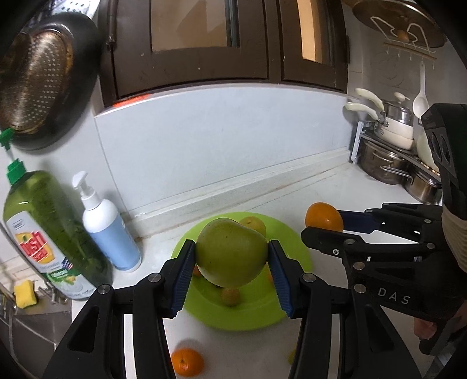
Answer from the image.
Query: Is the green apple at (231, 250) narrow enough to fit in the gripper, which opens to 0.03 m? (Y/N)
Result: N
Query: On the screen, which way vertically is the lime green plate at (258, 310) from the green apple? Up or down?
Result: down
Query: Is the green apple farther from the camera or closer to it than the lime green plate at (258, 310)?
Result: closer
